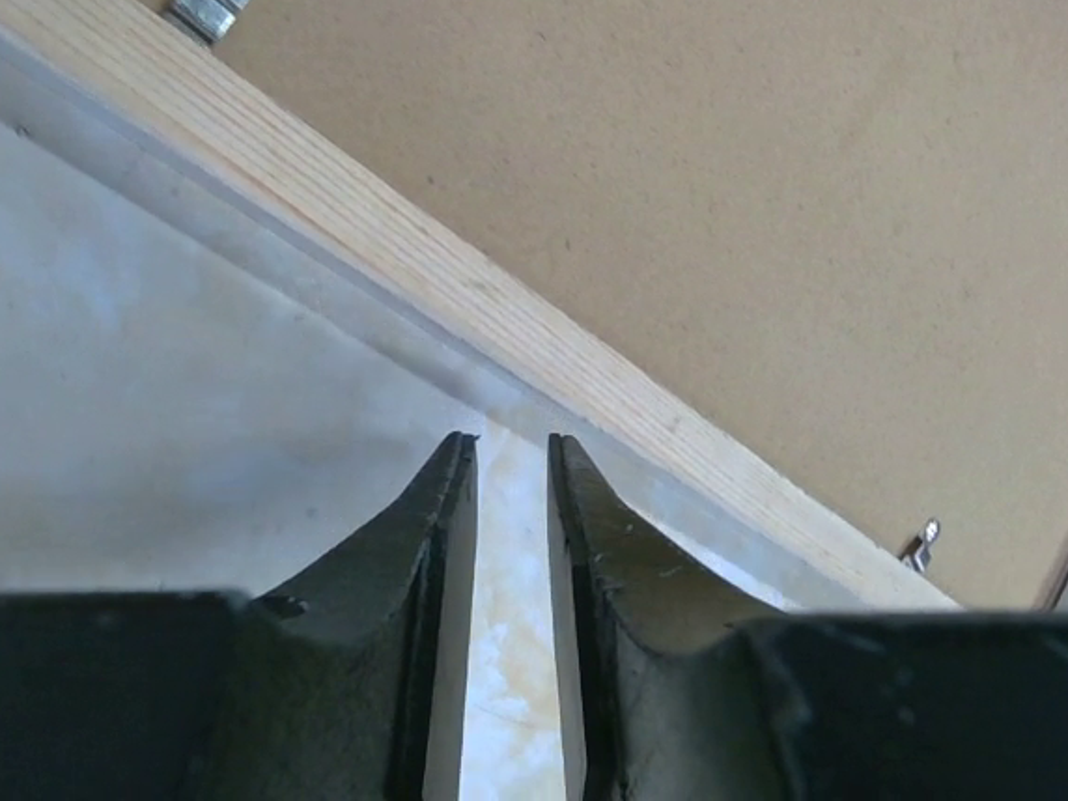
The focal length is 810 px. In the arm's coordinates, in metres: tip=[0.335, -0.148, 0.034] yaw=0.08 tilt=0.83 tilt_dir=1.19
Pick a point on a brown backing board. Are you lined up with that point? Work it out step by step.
Brown backing board: at (837, 139)
Spot straight below the gripper: (472, 435)
Offset right in the image ~ 0.095 m
Offset up in the image ~ 0.065 m
Image right, in the arm's axes = (cos(yaw), sin(yaw)) = (cos(0.08), sin(0.08)) = (0.997, 0.080)
Image up, in the arm's axes = (-sin(yaw), cos(yaw)) = (-0.080, 0.997)
Move = offset right * image right + offset up * image up = 0.095 * (0.997, 0.080) + 0.065 * (-0.080, 0.997) = (0.090, 0.072) m
Target = tip + move = (0.335, -0.148) + (0.090, 0.072) = (0.425, -0.076) m
Distance to move = sqrt(0.090**2 + 0.072**2) = 0.115 m
Lined up (within 0.02 m)? 0.115 >= 0.02, so no
